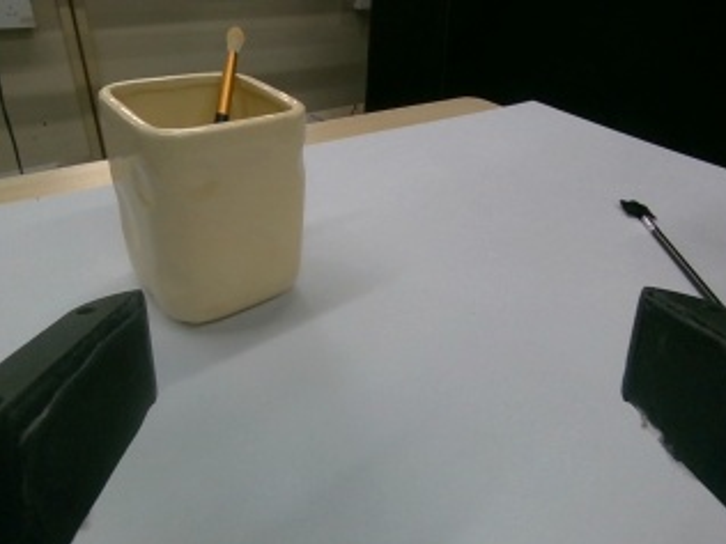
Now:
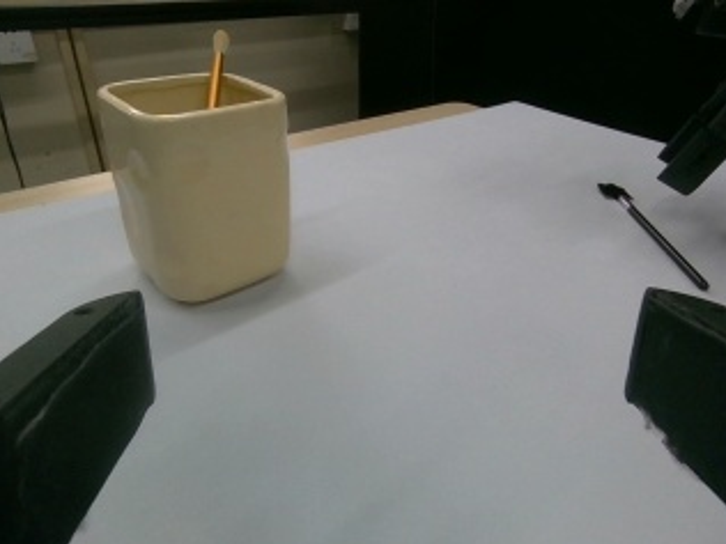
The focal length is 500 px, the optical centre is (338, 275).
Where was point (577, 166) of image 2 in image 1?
[598, 178]
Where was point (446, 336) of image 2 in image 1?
[463, 371]
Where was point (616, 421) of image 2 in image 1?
[643, 480]
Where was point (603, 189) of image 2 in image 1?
[625, 206]
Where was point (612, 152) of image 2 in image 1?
[633, 164]
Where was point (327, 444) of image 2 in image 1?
[337, 496]
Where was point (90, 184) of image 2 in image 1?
[88, 174]
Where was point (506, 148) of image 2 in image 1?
[524, 153]
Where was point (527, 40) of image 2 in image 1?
[543, 31]
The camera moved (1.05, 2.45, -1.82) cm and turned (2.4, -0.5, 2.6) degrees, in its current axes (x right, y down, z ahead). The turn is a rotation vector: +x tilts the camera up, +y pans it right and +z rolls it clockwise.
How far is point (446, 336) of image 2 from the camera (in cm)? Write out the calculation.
Match in image 1: (463, 371)
Lens distortion: small
Without the rotation = (463, 371) rotated by (-2.4, 0.5, -2.6) degrees = (474, 387)
Disparity in y = 387 - 336 = 51 px
Pixels from centre = 387 - 275 = 112 px
Depth = (focal length * move down - pixels from centre * move ahead) / disparity = (500 * 2.45 - 112 * (-1.82)) / 51 = (1225 - (-203.84)) / 51 = 1428.84 / 51 = 28.0 cm
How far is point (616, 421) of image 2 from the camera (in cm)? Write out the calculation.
Match in image 1: (643, 480)
Lens distortion: small
Without the rotation = (643, 480) rotated by (-2.4, 0.5, -2.6) degrees = (664, 492)
Disparity in y = 492 - 421 = 71 px
Pixels from centre = 492 - 275 = 217 px
Depth = (focal length * move down - pixels from centre * move ahead) / disparity = (500 * 2.45 - 217 * (-1.82)) / 71 = (1225 - (-394.94)) / 71 = 1619.94 / 71 = 22.8 cm
